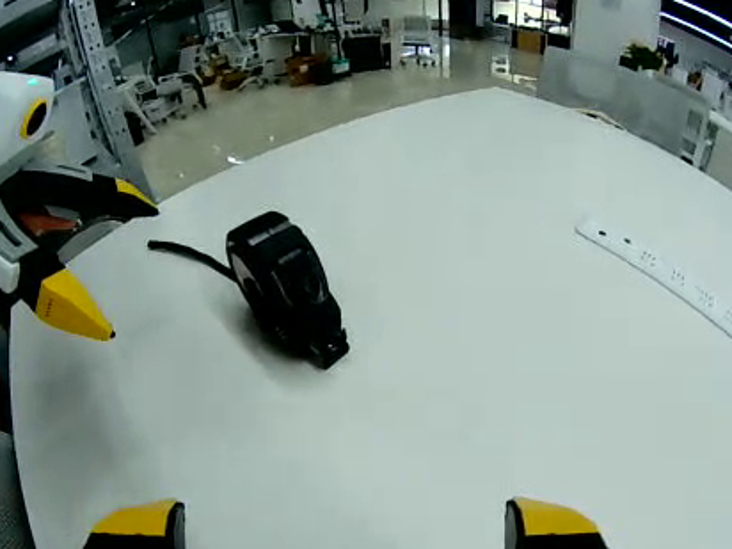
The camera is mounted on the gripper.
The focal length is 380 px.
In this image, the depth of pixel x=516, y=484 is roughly 18.0 cm.
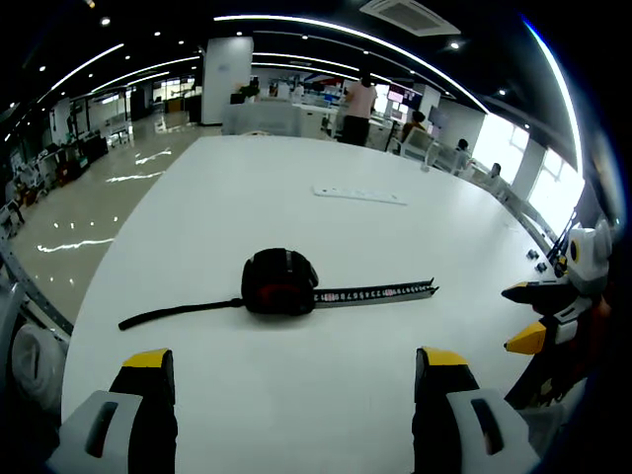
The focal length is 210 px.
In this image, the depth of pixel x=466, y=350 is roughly 24.1 cm.
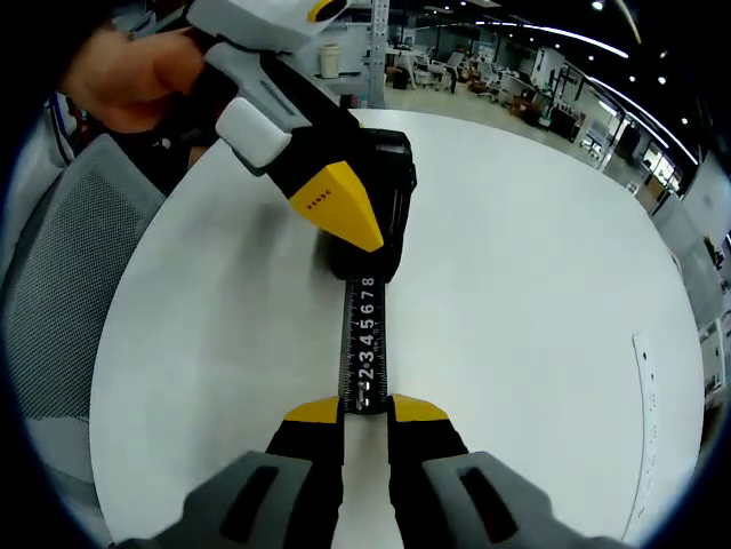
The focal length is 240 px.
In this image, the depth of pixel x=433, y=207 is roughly 21.5 cm.
